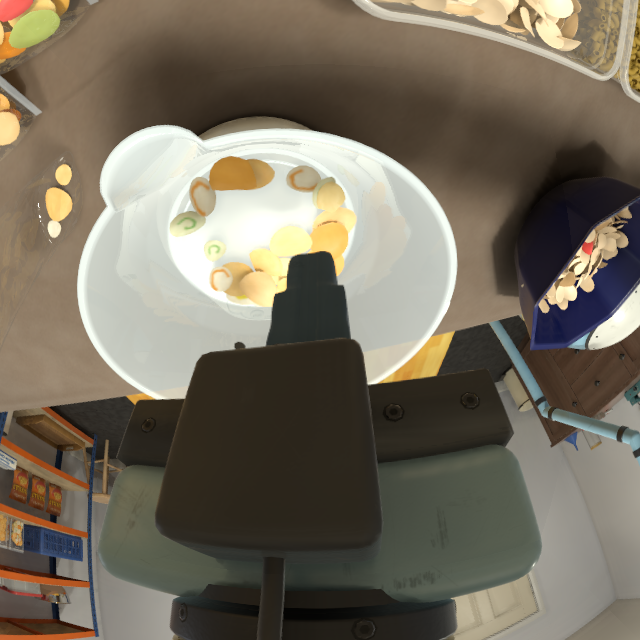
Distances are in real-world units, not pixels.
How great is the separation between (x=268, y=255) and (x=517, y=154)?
0.26 m

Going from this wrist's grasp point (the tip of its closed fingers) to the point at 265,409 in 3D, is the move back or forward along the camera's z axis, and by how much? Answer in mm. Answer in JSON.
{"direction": "back", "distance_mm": 110}

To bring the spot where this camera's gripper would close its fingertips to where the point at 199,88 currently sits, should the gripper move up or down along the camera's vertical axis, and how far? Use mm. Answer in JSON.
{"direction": "up", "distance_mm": 134}

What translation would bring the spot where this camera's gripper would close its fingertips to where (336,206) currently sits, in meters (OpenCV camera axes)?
(0.014, -0.056, 0.055)

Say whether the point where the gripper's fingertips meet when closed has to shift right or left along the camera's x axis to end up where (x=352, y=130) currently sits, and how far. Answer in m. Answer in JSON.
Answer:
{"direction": "right", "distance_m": 0.027}

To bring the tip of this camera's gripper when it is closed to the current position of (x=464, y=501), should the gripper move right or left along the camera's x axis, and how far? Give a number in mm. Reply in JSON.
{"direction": "right", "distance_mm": 29}

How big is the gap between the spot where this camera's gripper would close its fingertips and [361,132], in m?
0.14

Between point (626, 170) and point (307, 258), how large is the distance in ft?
1.56

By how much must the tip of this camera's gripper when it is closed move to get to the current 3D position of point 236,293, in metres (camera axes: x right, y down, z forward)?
(-0.064, 0.000, 0.097)

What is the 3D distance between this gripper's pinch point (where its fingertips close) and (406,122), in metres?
0.16

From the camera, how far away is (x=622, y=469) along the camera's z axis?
1415mm

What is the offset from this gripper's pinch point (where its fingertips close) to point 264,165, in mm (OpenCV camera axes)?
(-31, -73, 23)

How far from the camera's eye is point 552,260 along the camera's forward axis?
0.25 metres

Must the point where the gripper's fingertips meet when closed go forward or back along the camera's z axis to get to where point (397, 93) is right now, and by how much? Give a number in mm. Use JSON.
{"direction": "forward", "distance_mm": 40}

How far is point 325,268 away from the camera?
13.4 centimetres

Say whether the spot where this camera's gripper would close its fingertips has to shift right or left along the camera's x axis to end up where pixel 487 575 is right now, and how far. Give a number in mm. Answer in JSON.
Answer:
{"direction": "right", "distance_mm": 31}

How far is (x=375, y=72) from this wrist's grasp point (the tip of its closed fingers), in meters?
0.16

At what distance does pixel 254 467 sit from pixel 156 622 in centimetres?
287.1

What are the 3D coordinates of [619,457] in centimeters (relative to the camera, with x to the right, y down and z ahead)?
(212.4, 97.5, 146.0)

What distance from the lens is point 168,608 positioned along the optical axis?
1526 mm
